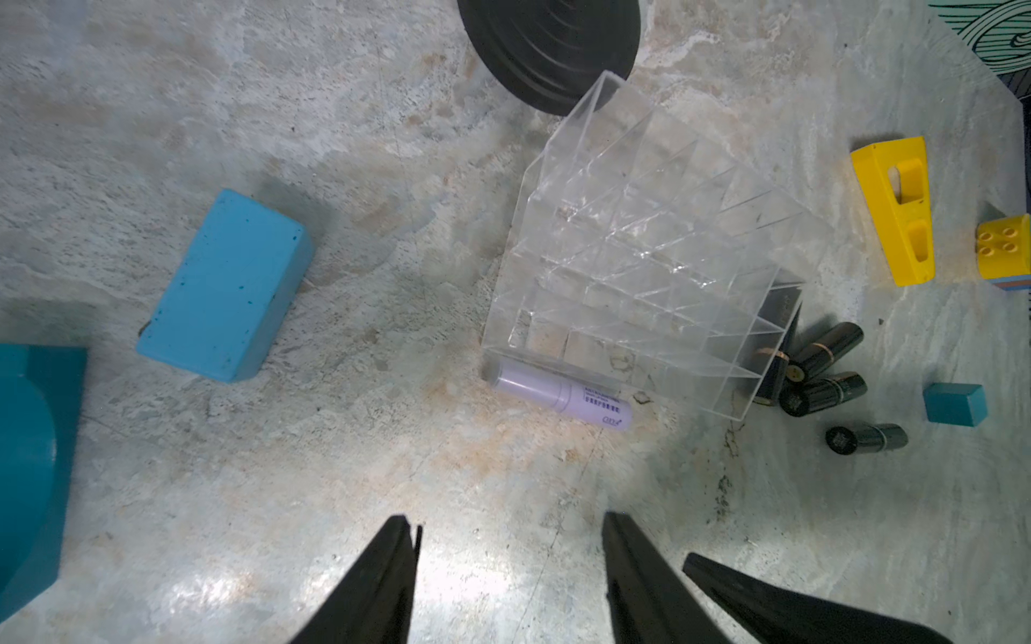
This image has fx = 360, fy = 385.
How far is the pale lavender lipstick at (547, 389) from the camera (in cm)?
19.3
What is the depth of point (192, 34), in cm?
14.6
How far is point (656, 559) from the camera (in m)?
0.074
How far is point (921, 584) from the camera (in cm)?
32.8
